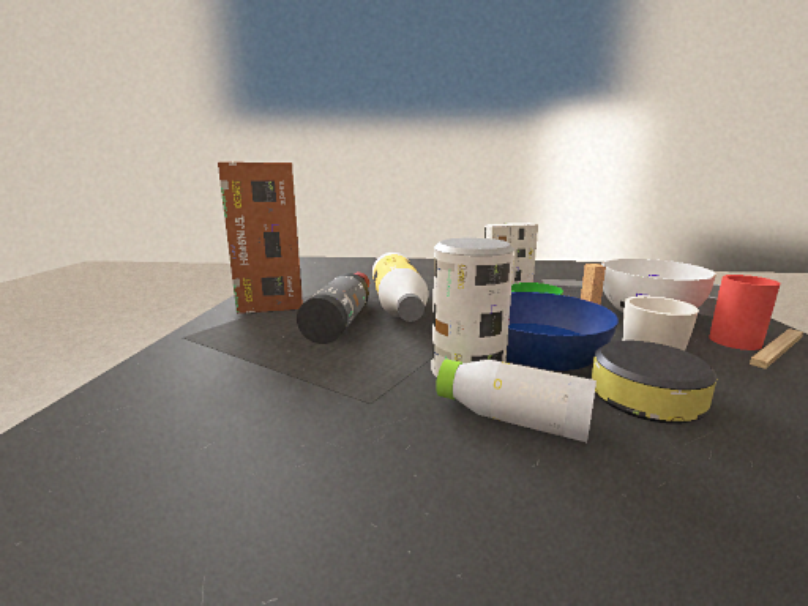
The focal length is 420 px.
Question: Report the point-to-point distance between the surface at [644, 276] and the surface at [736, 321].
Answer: 10 cm

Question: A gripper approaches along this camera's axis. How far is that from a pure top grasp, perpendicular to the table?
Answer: 73 deg

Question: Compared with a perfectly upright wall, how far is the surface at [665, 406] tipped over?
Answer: 0 deg

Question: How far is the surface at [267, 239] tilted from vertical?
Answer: 0 deg

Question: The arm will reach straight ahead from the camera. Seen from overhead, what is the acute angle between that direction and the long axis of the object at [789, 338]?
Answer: 53 deg

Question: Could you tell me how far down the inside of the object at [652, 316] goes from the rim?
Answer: 4 cm

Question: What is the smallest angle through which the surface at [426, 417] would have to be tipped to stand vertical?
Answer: 90 deg

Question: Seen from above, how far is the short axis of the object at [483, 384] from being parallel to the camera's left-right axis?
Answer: 63 deg

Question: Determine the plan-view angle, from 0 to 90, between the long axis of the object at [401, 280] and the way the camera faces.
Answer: 8 deg

